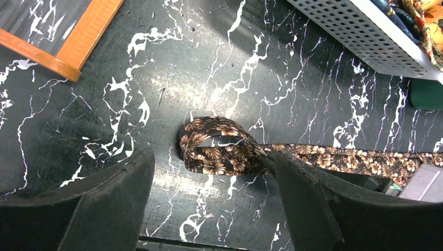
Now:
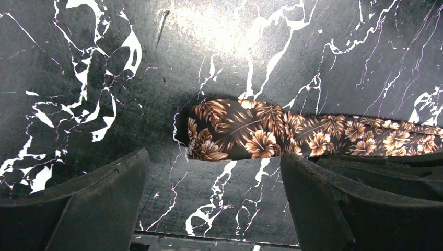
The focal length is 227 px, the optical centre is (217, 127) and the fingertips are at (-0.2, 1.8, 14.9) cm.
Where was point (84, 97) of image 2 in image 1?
[115, 139]
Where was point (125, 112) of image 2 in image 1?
[138, 147]
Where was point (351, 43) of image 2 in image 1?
[278, 98]
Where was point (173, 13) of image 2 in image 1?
[167, 89]
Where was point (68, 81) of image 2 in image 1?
[106, 130]
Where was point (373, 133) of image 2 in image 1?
[306, 158]
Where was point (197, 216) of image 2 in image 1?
[188, 224]
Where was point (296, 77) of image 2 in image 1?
[246, 121]
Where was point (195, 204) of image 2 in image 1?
[185, 213]
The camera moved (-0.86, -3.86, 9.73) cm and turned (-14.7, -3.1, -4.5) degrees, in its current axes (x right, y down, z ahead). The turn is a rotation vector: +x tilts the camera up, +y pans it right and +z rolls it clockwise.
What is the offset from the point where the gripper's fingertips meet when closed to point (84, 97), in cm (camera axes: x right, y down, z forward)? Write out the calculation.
In image 1: (115, 139)
Lens distortion: small
Corrected for the turn = (115, 139) rotated by (14.7, 3.1, 4.5) degrees = (129, 73)
Disparity in x = 129 − 84 = 45 px
Pixels from centre = 129 − 217 = -88 px
Depth = (focal length × move right − pixels from centre × move ahead) / disparity = (227 × (-0.86) − (-88) × 9.73) / 45 = (-195.22 − (-856.24)) / 45 = 661.02 / 45 = 14.7 cm
Right of the camera = (x − centre x) × depth / focal length = (84 − 217) × 14.7 / 227 = -8.6 cm
Down from the camera = (y − centre y) × depth / focal length = (97 − 127) × 14.7 / 227 = -1.9 cm
Offset = (right, down, depth) − fingertips = (-8.6, -1.9, 14.7) − (-0.2, 1.8, 14.9) = (-8.4, -3.7, -0.2) cm
Between the fingers? no
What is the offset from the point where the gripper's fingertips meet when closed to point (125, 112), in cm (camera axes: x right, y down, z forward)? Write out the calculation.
In image 1: (138, 147)
Lens distortion: small
Corrected for the turn = (138, 147) rotated by (14.7, 3.1, 4.5) degrees = (152, 83)
Disparity in y = 83 − 112 = -29 px
Pixels from centre = 83 − 127 = -44 px
Depth = (focal length × move down − pixels from centre × move ahead) / disparity = (227 × (-3.86) − (-44) × 9.73) / (-29) = (-876.22 − (-428.12)) / (-29) = -448.1 / (-29) = 15.5 cm
Right of the camera = (x − centre x) × depth / focal length = (125 − 217) × 15.5 / 227 = -6.3 cm
Down from the camera = (y − centre y) × depth / focal length = (112 − 127) × 15.5 / 227 = -1.0 cm
Offset = (right, down, depth) − fingertips = (-6.3, -1.0, 15.5) − (-0.2, 1.8, 14.9) = (-6.1, -2.8, 0.6) cm
Between the fingers? no
